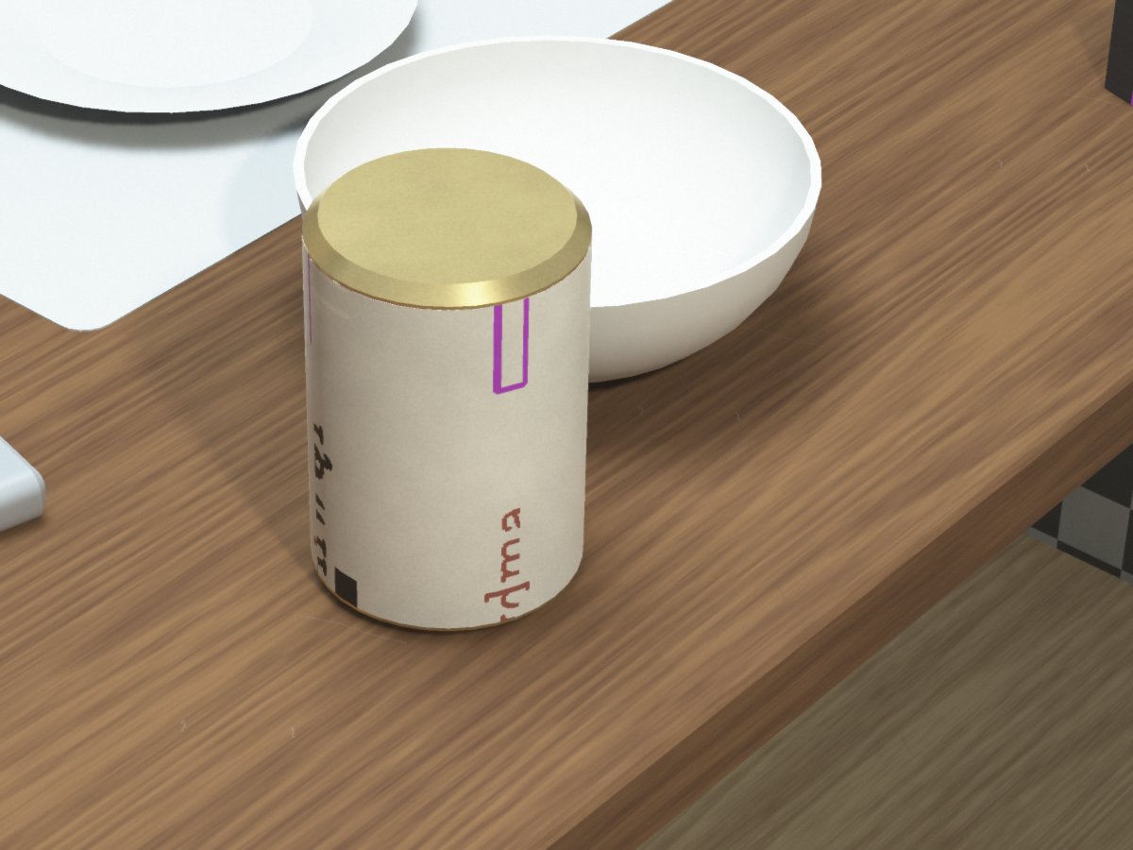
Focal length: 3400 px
Q1. Can you tell how far the can at (447, 387) is from the camera in cm?
A1. Somewhere near 84.9 centimetres.

Q2. The surface at (933, 784) and the surface at (346, 479): which one is nearer to the camera?
A2. It looks like the surface at (346, 479) is nearer.

Q3. Check whether the surface at (171, 59) lies at a greater depth than the surface at (1109, 581). Write 1 for yes and 0 for no.
A3. 0

Q4. How far does the surface at (917, 460) lie from the point of view of this shot in cm?
A4. Close to 96.8 centimetres.

Q5. Find the depth of the surface at (66, 48). Use cm.
A5. I'd say 114.4 centimetres.

Q6. From where this photo was taken, how far away is the surface at (295, 301) in cm?
A6. 102.9 centimetres, roughly.

